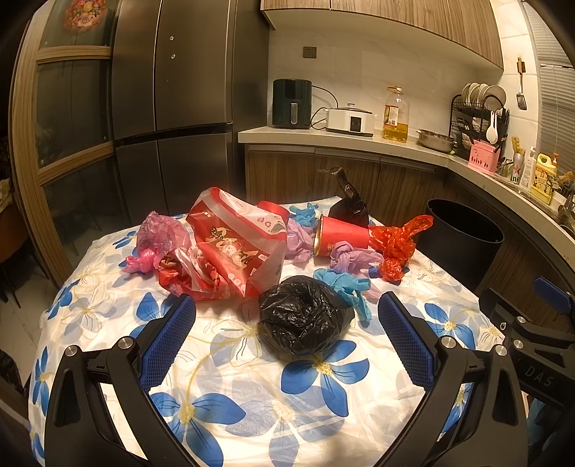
Ranking pixel column 143, row 77 and pixel column 120, row 314 by distance from the camera, which comes out farther? Format: JSON Answer: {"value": "pixel column 143, row 77"}
Need depth of pixel column 248, row 91 from the camera. Report lengths in centimetres. Roughly is fine. Format: JSON Answer: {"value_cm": 92}
At what distance from the camera does pixel column 417, row 141 appear, in centimetres? Roughly is fine. Format: JSON Answer: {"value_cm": 124}
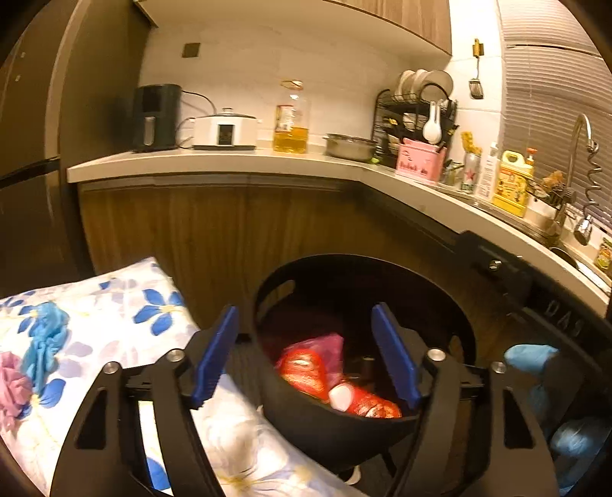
Ranking pixel column 305, row 116 and pixel column 179, row 389 by distance from the camera, which comes out farther? Format: JSON Answer: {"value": "pixel column 305, row 116"}
Need depth of pixel column 318, row 122 from the camera. Report lengths in centimetres. Roughly is fine. Format: JSON Answer: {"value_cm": 113}
At what distance from the camera does pixel column 421, row 179 appear, in centimetres? Roughly is fine. Format: JSON Answer: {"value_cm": 67}
